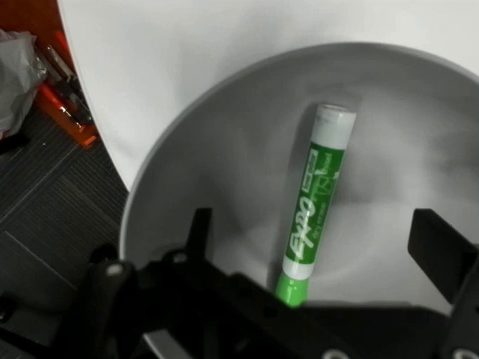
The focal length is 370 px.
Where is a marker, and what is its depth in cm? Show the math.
Position in the image: (315, 204)
Endpoints: (296, 201), (328, 209)
Size in the image = sqrt((328 - 296)**2 + (209 - 201)**2) = 33 px
Actual size ~ 1.6 cm
Distance = focal length * actual size / size in the image = 370 * 1.6 / 33 = 17.9 cm
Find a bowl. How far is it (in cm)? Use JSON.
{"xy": [229, 165], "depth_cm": 18.0}
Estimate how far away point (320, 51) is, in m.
0.127
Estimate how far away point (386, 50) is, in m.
0.123
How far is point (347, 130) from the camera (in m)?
0.165
